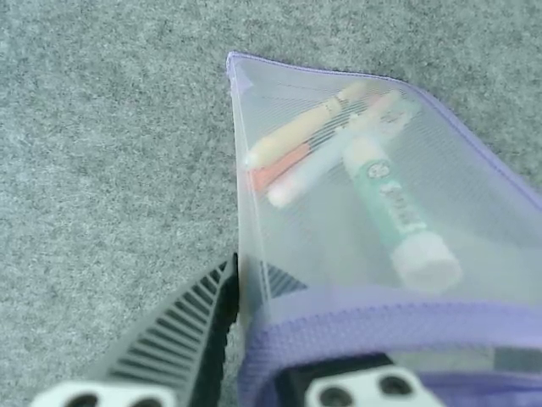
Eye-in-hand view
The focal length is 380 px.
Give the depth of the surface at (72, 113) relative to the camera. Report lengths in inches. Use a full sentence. Along the camera's viewing axis, the surface at (72, 113) is 9.7 in out.
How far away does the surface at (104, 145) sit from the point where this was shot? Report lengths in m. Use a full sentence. In this image, the depth of the surface at (104, 145) is roughly 0.249 m.
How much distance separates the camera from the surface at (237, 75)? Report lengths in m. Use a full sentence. The surface at (237, 75) has a depth from the camera of 0.250 m.
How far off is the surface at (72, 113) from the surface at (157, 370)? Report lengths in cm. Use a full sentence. The surface at (72, 113) lies at a distance from the surface at (157, 370) of about 21.7 cm.
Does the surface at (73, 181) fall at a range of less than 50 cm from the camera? yes
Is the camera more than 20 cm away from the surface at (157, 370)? no
